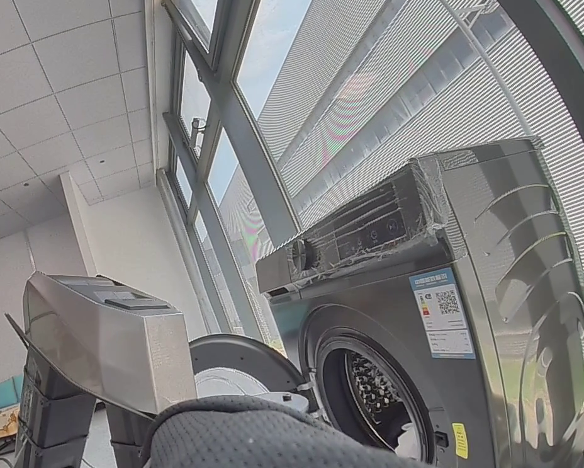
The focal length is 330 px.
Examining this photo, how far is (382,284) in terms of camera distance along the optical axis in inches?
18.94

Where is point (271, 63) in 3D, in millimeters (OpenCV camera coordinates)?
(-68, -872, 1615)

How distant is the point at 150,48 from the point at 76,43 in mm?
637

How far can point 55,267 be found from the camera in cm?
389.6

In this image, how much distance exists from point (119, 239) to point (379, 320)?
4598mm

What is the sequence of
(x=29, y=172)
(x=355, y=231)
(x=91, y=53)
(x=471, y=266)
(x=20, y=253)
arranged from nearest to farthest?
(x=471, y=266)
(x=355, y=231)
(x=91, y=53)
(x=29, y=172)
(x=20, y=253)

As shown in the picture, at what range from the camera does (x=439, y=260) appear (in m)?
0.391

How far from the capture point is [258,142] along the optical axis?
192.6 cm

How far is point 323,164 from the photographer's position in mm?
1504

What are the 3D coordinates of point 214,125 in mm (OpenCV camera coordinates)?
(-582, -880, 2543)

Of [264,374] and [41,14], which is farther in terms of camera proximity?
[41,14]

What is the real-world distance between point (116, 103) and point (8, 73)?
1.151 meters

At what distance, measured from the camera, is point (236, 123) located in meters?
2.003

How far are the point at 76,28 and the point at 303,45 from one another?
1.814 metres

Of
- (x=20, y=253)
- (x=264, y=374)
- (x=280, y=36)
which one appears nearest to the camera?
(x=264, y=374)

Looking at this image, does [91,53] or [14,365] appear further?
[14,365]

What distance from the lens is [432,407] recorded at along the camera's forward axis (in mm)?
440

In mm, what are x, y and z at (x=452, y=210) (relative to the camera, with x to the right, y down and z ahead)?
(193, -31, 394)

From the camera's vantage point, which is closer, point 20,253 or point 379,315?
point 379,315

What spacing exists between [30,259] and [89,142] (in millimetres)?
2211

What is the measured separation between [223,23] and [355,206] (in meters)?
1.706

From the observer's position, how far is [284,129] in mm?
1714

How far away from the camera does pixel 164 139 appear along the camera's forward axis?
3.916 metres
